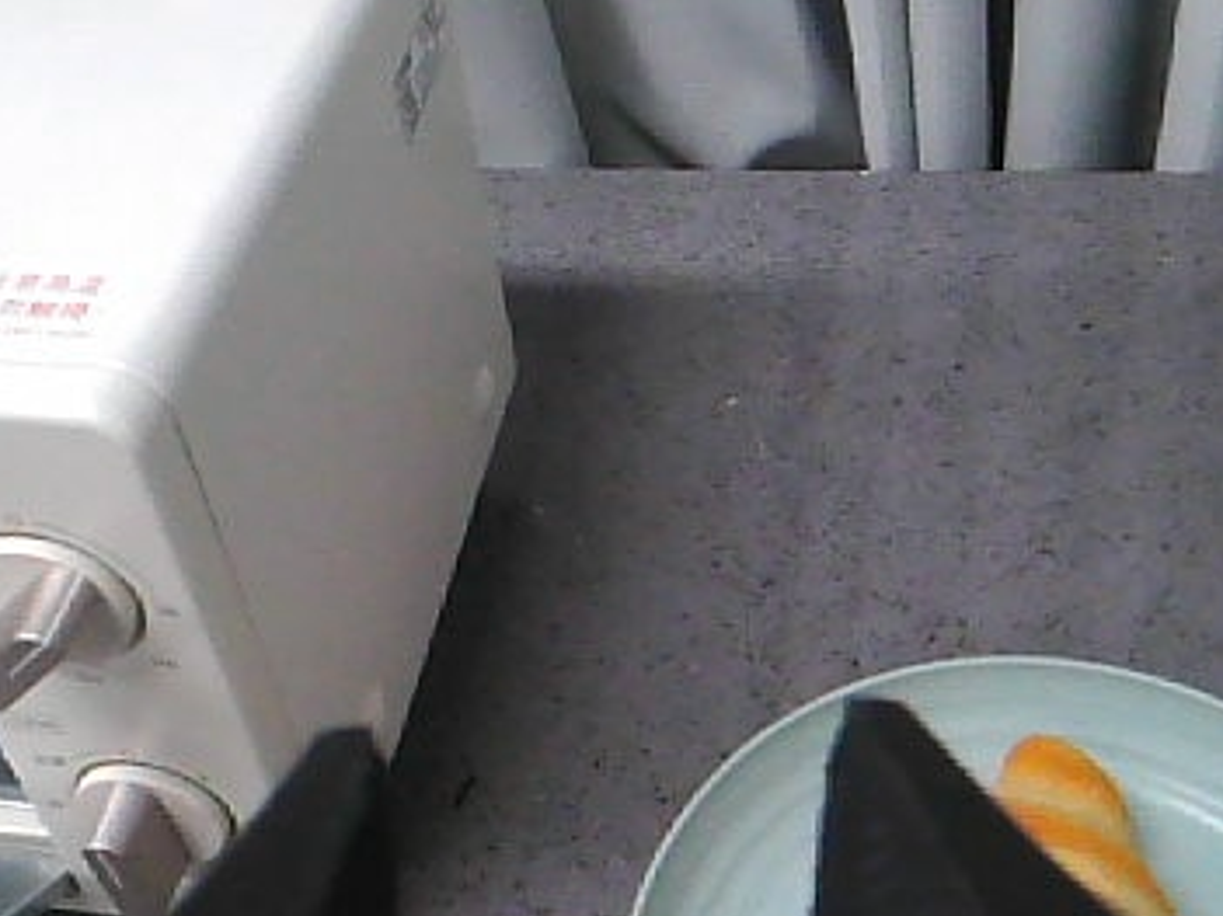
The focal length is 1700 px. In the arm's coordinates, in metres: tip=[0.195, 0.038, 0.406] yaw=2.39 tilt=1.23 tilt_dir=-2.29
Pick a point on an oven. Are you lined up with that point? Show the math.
Oven: pixel (8, 242)
Where the gripper would land, going straight down: below the image
Offset right in the image: about -0.128 m
Offset up in the image: about 0.213 m
Image right, in the arm's axes = (cos(yaw), sin(yaw)) = (cos(2.39), sin(2.39)) = (-0.731, 0.683)
Image up, in the arm's axes = (-sin(yaw), cos(yaw)) = (-0.683, -0.731)
Move = offset right * image right + offset up * image up = -0.128 * (-0.731, 0.683) + 0.213 * (-0.683, -0.731) = (-0.052, -0.243) m
Goal = tip + move = (0.195, 0.038) + (-0.052, -0.243) = (0.143, -0.205) m
Length of the move = sqrt((-0.052)^2 + (-0.243)^2) = 0.249 m
Lined up (within 0.02 m)? 0.249 >= 0.02, so no
